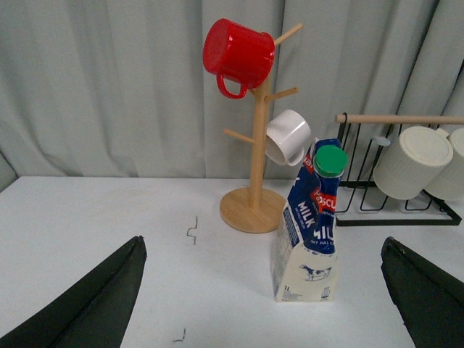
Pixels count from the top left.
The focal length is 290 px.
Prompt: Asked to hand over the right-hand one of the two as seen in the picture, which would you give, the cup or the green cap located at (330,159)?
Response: The green cap.

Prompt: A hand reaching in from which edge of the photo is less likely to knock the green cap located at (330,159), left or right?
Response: Left.

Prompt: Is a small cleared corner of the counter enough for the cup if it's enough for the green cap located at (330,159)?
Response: No.

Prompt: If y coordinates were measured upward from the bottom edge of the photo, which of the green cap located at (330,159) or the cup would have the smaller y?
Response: The green cap.

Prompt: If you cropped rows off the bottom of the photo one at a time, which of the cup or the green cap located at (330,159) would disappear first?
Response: The green cap.

